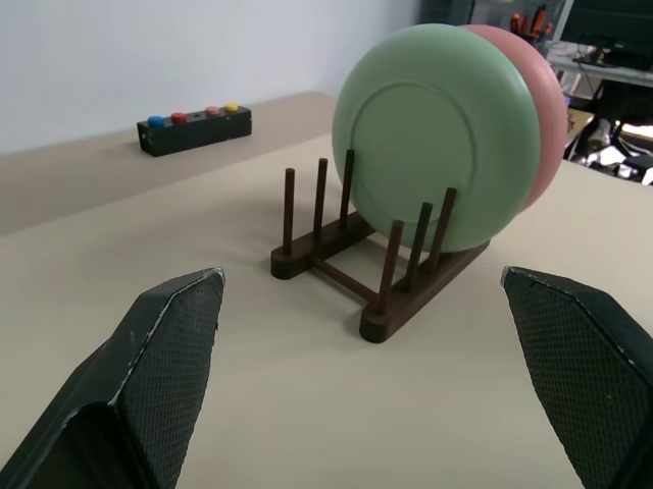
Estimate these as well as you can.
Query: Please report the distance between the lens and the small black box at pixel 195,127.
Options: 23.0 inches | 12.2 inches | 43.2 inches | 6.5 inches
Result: 23.0 inches
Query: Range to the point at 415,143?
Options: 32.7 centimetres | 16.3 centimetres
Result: 32.7 centimetres
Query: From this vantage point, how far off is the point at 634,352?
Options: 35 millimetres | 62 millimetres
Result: 62 millimetres
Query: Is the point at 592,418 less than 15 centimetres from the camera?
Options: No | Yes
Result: Yes
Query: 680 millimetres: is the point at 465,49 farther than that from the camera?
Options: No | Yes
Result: No
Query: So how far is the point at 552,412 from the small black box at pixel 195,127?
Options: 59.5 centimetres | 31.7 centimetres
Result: 59.5 centimetres
